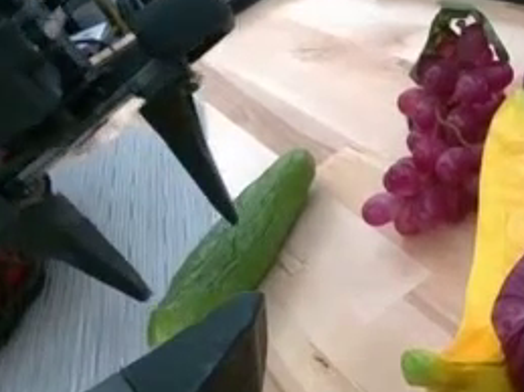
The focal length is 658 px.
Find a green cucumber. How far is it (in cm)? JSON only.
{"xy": [231, 245], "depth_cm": 37.6}
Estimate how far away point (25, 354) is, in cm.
42.2
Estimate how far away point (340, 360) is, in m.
0.321
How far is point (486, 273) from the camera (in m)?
0.280
